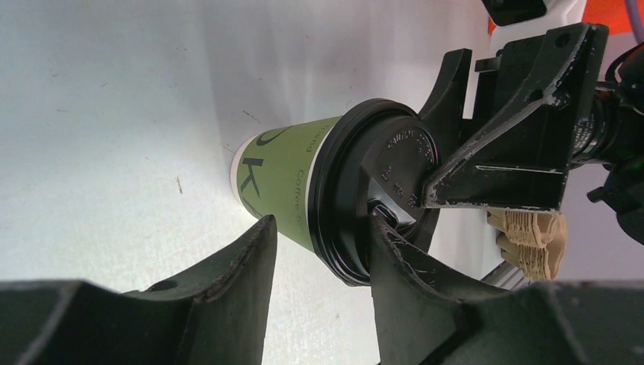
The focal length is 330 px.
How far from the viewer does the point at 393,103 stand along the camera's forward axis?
0.147 metres

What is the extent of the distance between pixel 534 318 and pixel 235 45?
222 millimetres

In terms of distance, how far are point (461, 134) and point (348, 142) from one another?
0.441 ft

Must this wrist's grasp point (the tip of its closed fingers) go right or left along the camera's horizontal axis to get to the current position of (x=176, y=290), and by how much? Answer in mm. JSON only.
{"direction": "left", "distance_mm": 30}

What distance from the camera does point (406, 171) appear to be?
0.151m

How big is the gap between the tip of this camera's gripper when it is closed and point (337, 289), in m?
0.177

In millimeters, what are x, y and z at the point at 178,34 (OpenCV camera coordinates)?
(-85, -87, 190)

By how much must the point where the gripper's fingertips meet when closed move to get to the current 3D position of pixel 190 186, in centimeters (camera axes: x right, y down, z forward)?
(-8.2, -1.6, 5.6)

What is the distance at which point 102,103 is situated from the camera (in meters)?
0.170

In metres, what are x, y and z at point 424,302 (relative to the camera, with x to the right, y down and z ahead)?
(0.020, 0.023, 0.063)

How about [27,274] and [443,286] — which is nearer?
[443,286]

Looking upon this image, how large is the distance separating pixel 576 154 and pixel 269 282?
0.702 ft

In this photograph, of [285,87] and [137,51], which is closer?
[137,51]

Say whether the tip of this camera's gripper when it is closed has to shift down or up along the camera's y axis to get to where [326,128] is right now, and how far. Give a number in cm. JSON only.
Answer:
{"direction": "up", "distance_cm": 4.3}

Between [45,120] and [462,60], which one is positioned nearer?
[45,120]

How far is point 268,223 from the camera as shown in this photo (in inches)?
5.25

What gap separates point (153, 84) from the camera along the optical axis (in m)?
0.184

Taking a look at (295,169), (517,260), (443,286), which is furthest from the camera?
(517,260)

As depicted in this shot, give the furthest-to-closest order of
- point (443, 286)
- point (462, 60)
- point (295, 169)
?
point (462, 60) > point (295, 169) > point (443, 286)

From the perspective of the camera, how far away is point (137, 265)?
0.189 meters

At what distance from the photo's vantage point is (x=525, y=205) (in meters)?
0.184

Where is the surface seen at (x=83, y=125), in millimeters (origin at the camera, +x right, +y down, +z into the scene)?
(-123, -30, 165)

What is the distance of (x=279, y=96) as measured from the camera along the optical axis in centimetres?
24.0

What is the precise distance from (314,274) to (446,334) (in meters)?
0.240

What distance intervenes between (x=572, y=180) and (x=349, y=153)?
2.233ft

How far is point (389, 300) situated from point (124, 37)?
0.607ft

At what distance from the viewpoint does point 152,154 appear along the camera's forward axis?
188mm
